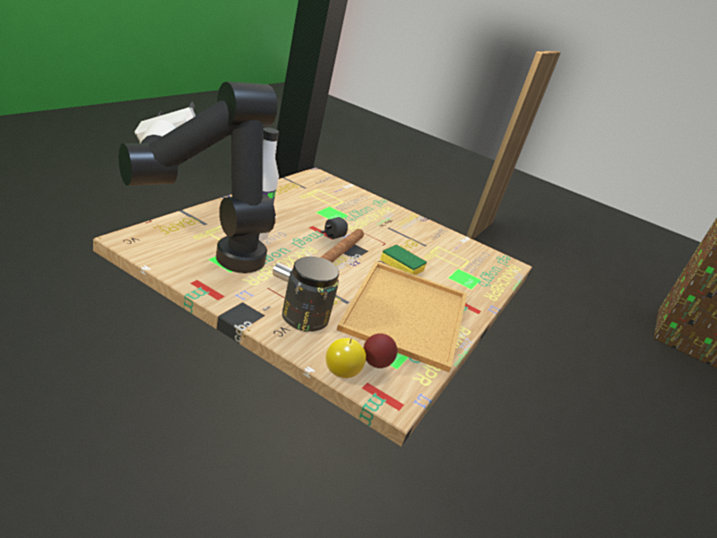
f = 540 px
[request] i need the depth for the spot at (533, 483)
Answer in inches. Answer in a sentence.
[reply] Seen from the camera, the spot at (533, 483) lies at a depth of 74.5 in.
[request] depth of the sponge near (402, 260) relative to the jar near (310, 293), how much more
Answer in inches. Answer in a sentence.
[reply] Seen from the camera, the sponge near (402, 260) lies further off than the jar near (310, 293) by about 11.6 in.
[request] i need the depth for the spot at (177, 138)
Answer in inches. Tell me briefly.
[reply] The spot at (177, 138) sits 36.9 in from the camera.
